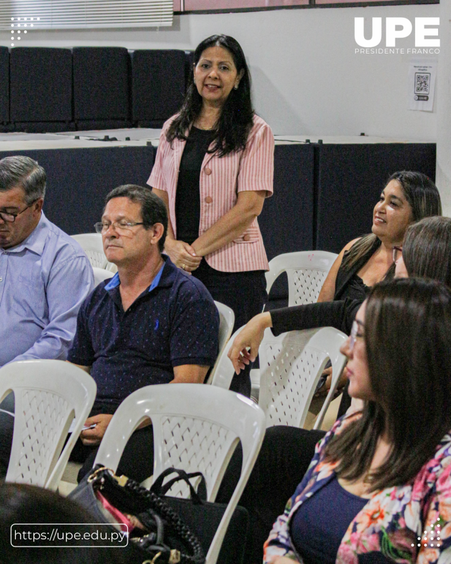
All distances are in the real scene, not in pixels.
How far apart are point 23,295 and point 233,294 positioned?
0.81 meters

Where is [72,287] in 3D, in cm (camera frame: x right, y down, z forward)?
(-53, 2, 480)

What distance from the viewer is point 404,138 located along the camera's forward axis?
991 centimetres

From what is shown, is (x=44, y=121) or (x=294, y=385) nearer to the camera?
(x=294, y=385)

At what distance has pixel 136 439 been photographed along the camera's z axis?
381 centimetres

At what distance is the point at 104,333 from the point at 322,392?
78 cm

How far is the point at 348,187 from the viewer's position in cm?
828

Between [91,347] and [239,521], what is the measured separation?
5.15 feet

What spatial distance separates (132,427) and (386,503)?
122 cm

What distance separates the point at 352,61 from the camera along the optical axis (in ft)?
34.6

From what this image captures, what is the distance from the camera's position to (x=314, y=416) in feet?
15.0

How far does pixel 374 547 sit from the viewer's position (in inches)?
91.7

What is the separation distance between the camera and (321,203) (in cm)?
828

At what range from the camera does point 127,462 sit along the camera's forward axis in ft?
12.1

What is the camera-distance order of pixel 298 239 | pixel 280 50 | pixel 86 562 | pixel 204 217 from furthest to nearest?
pixel 280 50 → pixel 298 239 → pixel 204 217 → pixel 86 562

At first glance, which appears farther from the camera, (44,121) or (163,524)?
(44,121)

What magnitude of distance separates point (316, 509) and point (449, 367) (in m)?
0.44

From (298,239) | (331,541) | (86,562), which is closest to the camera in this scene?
(86,562)

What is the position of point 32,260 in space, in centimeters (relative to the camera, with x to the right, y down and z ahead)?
(-68, -7, 486)

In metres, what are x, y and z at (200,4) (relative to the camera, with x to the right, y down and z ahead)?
(-0.22, -2.49, 12.48)

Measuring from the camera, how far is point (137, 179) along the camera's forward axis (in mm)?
7469

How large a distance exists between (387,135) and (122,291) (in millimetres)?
6183

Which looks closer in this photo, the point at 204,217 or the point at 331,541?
the point at 331,541
